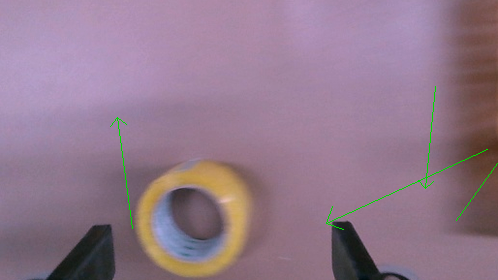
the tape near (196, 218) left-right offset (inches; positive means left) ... 1.8
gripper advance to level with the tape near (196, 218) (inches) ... 9.8
